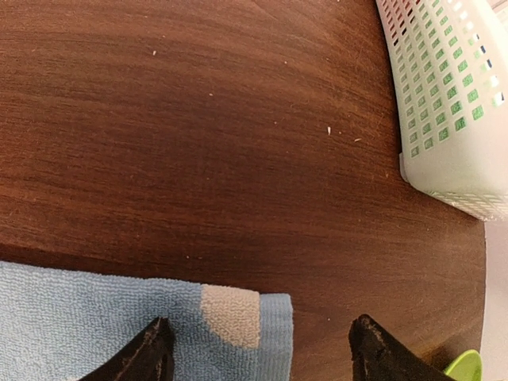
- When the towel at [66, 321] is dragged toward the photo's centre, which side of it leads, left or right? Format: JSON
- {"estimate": "right"}
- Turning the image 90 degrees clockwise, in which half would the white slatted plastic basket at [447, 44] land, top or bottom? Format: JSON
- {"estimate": "bottom"}
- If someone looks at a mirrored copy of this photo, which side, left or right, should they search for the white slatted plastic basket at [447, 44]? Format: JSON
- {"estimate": "left"}
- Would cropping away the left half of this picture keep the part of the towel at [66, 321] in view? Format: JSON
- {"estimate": "no"}
